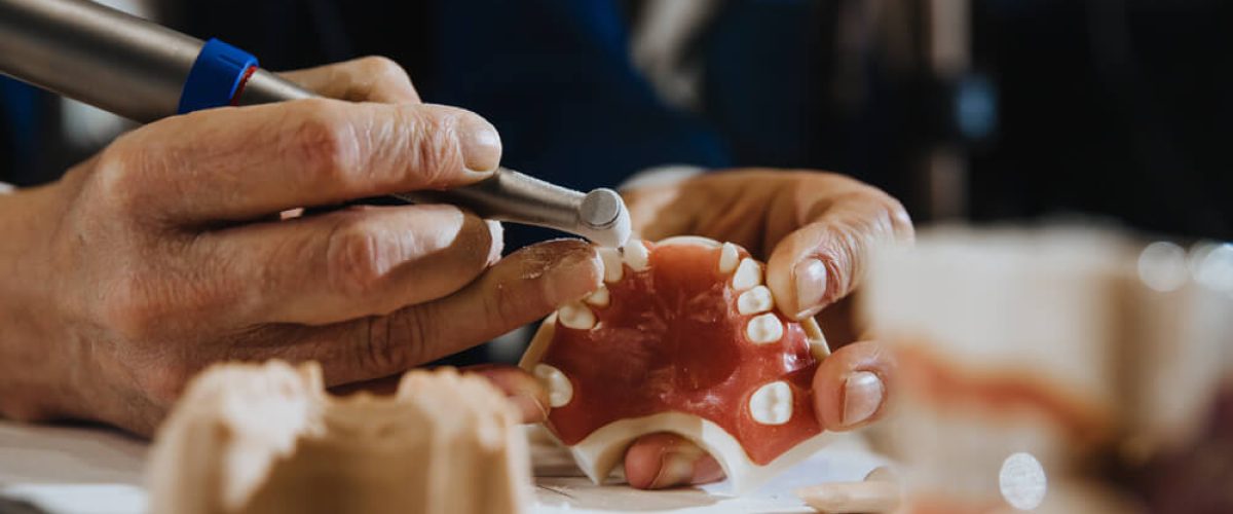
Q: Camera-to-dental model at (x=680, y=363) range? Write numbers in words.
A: Fourteen inches
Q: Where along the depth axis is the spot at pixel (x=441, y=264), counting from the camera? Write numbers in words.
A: Fourteen inches
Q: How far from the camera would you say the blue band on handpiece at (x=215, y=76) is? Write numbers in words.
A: Fourteen inches
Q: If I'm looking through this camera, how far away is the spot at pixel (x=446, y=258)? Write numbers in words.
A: Fourteen inches
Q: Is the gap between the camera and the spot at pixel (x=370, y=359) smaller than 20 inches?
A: Yes
